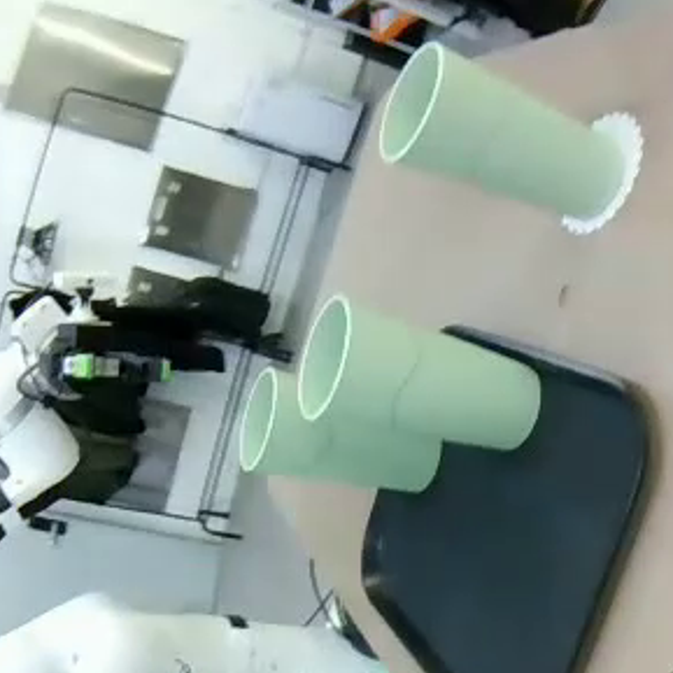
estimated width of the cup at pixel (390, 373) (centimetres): 6.9
